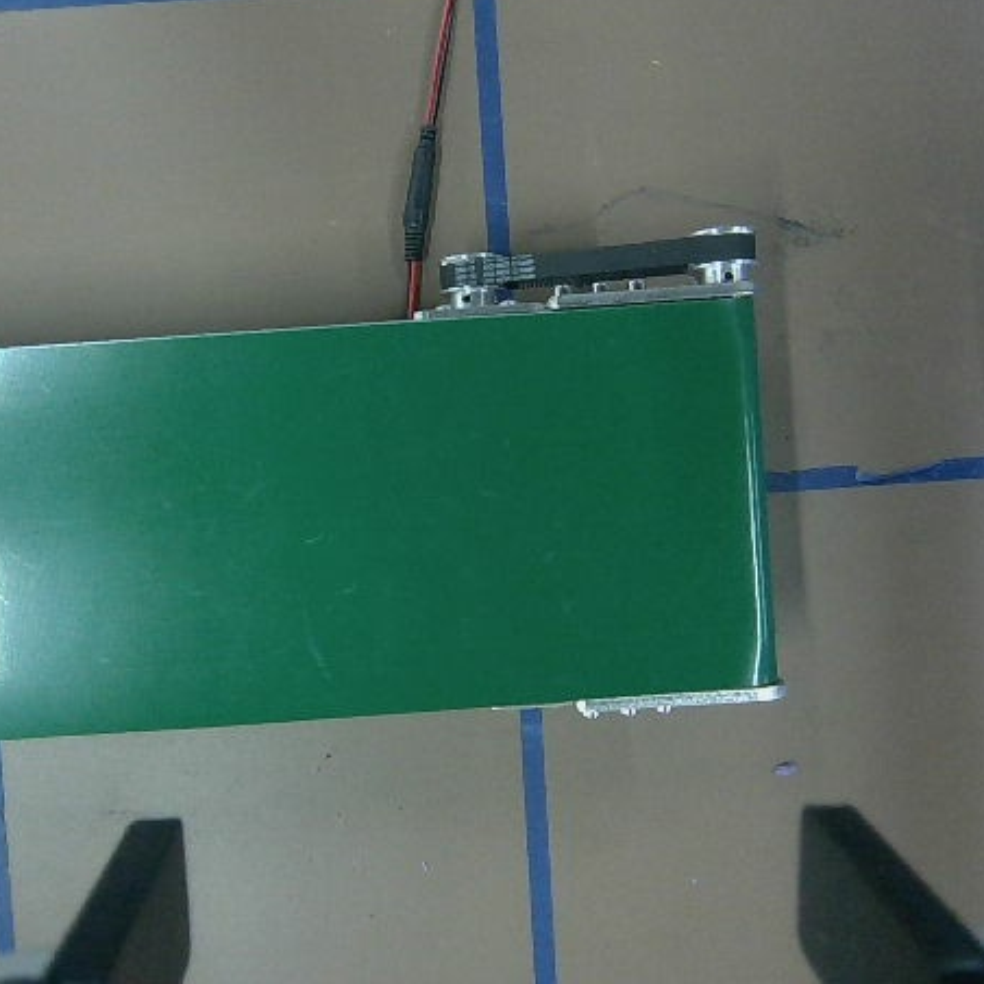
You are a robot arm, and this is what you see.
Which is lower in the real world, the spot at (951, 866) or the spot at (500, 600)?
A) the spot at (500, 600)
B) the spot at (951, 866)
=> B)
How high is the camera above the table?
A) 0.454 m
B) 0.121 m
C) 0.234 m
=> A)
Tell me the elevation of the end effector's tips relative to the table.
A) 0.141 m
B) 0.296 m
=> B)
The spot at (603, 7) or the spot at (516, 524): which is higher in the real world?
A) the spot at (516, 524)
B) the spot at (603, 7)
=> A)
